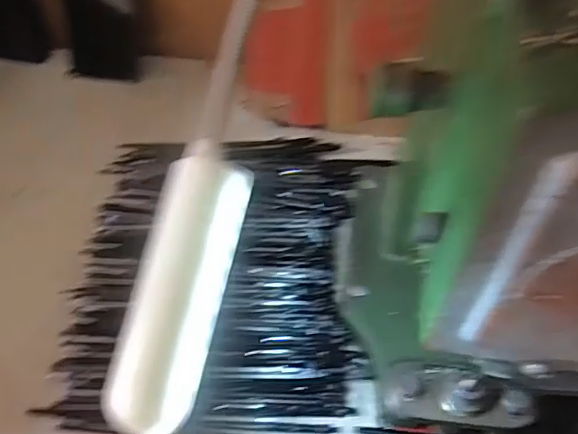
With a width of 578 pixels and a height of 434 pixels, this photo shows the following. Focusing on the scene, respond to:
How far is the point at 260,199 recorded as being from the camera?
45.9 centimetres

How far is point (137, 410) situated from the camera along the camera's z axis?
0.144 meters

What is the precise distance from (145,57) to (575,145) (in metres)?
0.534

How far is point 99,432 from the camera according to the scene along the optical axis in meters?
0.345

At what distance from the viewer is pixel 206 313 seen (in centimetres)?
15.6

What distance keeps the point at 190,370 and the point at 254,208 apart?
11.98 inches

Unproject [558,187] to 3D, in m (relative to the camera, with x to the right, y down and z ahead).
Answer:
(0.068, -0.007, 0.149)

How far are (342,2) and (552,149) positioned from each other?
340 millimetres

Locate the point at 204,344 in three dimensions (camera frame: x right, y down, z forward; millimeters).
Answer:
(-25, 37, 154)

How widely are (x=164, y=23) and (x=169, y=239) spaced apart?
0.476 meters

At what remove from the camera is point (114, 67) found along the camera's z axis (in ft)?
1.967

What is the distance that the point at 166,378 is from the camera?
0.147m

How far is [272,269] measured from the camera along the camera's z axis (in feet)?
1.322

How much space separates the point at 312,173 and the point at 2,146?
303 mm

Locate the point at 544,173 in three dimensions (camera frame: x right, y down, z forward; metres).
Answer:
(0.064, -0.010, 0.149)

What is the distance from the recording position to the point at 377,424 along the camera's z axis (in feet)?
1.134

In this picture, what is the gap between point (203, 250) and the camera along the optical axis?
159 mm
